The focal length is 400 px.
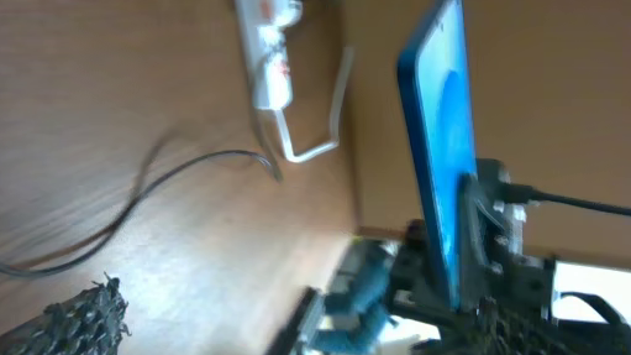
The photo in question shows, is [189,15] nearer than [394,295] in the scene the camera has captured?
No

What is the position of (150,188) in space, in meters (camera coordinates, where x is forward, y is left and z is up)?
(0.354, 0.148, -0.010)

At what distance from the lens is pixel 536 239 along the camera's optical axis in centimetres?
84.2

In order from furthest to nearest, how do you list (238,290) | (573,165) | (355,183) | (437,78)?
(355,183) → (573,165) → (238,290) → (437,78)

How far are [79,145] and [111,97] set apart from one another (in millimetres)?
49

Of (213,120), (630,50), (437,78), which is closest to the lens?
(437,78)

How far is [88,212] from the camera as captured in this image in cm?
29.7

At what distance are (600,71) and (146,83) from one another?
72.6cm

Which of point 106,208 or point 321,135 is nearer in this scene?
point 106,208

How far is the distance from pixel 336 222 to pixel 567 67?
50.4 cm

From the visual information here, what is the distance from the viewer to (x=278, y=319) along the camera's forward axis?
599mm

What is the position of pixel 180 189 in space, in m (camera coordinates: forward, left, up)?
(0.392, 0.133, -0.012)

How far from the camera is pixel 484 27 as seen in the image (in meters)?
0.729

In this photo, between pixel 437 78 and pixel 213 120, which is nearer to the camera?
pixel 437 78

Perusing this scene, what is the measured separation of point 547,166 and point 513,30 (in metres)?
0.265

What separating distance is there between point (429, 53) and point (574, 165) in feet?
2.460

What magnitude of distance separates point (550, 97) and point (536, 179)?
6.41 inches

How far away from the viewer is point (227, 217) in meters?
0.466

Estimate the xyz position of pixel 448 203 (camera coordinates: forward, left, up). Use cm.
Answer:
(19.5, -6.4, -1.2)

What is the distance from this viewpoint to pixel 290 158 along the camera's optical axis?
616 millimetres

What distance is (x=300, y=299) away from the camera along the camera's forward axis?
0.670 meters

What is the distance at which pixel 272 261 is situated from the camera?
572 millimetres

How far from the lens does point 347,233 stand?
902 mm
